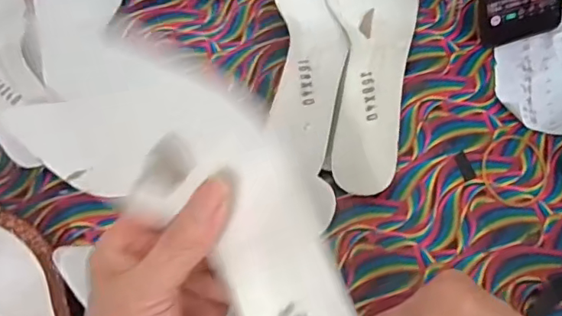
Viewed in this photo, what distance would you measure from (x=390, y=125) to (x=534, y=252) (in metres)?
0.144

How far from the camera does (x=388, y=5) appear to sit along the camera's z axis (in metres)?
0.429

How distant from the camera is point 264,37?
0.484 meters

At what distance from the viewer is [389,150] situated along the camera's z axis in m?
0.392

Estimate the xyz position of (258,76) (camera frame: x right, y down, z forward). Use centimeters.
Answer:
(-1.7, -7.4, 46.6)

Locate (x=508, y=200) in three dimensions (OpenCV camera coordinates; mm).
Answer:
(178, 33, 385)

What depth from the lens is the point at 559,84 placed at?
415mm

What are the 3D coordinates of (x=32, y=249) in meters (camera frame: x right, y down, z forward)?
(-0.173, 0.064, 0.409)

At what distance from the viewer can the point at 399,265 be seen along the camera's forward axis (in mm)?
383

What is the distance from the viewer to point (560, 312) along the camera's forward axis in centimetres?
34.8

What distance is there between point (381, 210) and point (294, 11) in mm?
191

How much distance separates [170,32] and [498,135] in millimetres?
310

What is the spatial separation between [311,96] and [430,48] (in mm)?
121

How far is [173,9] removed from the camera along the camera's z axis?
1.666 feet

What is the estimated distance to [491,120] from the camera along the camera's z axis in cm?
40.9

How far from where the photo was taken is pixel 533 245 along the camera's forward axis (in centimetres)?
37.0
